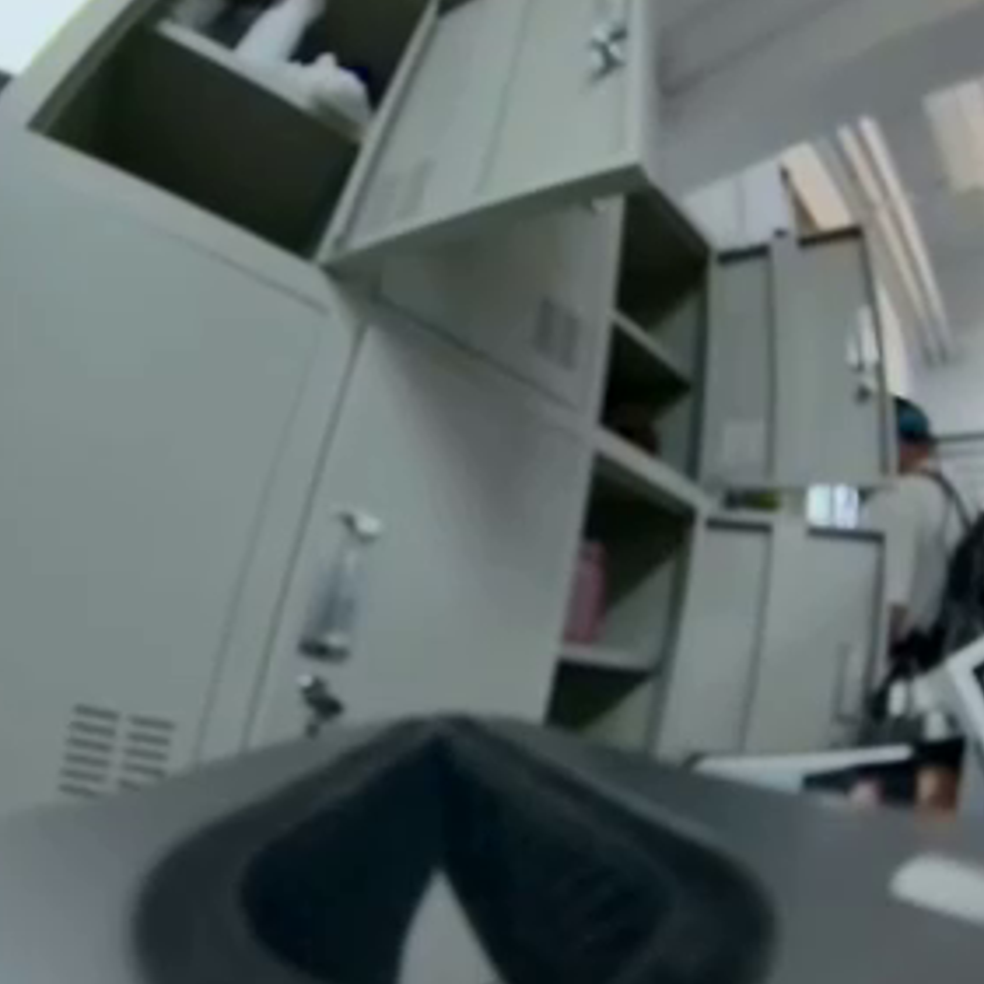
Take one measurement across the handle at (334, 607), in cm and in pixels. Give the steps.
Actual size: about 11.1 cm
Endpoints: (321, 660), (358, 514)
Size in the image = sqrt((358 - 321)^2 + (660 - 514)^2) = 151 px
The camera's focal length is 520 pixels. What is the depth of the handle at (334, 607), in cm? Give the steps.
Depth = focal length * actual size / size in the image = 520 * 11.1 / 151 = 38.2 cm
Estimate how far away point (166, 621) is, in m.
0.314
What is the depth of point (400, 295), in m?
0.438
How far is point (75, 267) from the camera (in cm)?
29.9
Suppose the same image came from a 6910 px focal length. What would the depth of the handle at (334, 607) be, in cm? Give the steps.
Depth = focal length * actual size / size in the image = 6910 * 11.1 / 151 = 508.0 cm
